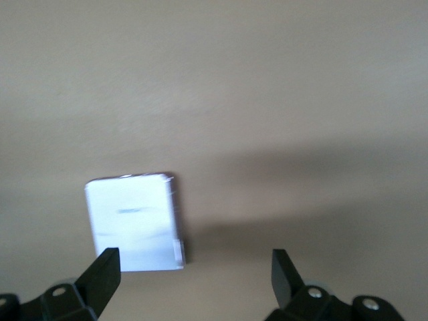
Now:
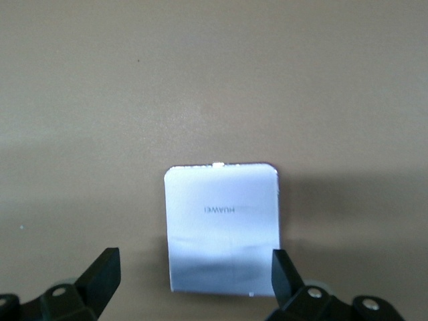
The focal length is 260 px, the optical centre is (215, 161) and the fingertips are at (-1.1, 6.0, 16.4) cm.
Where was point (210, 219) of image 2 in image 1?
[122, 218]
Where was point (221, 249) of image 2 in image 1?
[132, 239]
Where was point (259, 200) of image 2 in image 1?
[156, 202]
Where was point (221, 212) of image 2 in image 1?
[129, 213]
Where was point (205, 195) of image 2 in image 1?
[116, 201]
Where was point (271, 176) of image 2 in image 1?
[164, 183]
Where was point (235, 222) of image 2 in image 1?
[140, 219]
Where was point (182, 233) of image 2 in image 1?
[103, 230]
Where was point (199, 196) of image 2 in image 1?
[112, 201]
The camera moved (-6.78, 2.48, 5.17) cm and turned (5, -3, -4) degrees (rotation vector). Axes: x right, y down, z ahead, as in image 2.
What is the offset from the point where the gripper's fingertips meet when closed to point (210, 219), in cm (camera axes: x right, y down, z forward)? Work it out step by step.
Same point in image 1: (122, 218)
Lens distortion: small
With the camera's turn undone = (122, 218) rotated by (-5, 3, 4) degrees = (131, 235)
Shift in x = 131 - 210 = -79 px
Pixels from centre = 131 - 215 = -84 px
Depth = (focal length * move right - pixels from centre * move ahead) / shift = (260 * (-6.78) - (-84) * 5.17) / (-79) = (-1762.8 - (-434.28)) / (-79) = -1328.52 / (-79) = 16.8 cm
Right of the camera = (x - centre x) * depth / focal length = (210 - 215) * 16.8 / 260 = -0.3 cm
Down from the camera = (y - centre y) * depth / focal length = (219 - 161) * 16.8 / 260 = 3.7 cm
From the fingertips = (right, down, depth) - fingertips = (-0.3, 3.7, 16.8) - (-1.1, 6.0, 16.4) = (0.8, -2.3, 0.4) cm
Between the fingers? no
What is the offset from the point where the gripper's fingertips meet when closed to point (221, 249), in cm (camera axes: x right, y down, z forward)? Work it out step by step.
Same point in image 1: (132, 239)
Lens distortion: small
With the camera's turn undone = (132, 239) rotated by (-5, 3, 4) degrees = (138, 257)
Shift in x = 138 - 221 = -83 px
Pixels from centre = 138 - 215 = -77 px
Depth = (focal length * move right - pixels from centre * move ahead) / shift = (260 * (-6.78) - (-77) * 5.17) / (-83) = (-1762.8 - (-398.09)) / (-83) = -1364.71 / (-83) = 16.4 cm
Right of the camera = (x - centre x) * depth / focal length = (221 - 215) * 16.4 / 260 = 0.4 cm
Down from the camera = (y - centre y) * depth / focal length = (249 - 161) * 16.4 / 260 = 5.6 cm
From the fingertips = (right, down, depth) - fingertips = (0.4, 5.6, 16.4) - (-1.1, 6.0, 16.4) = (1.5, -0.4, 0.0) cm
Between the fingers? yes
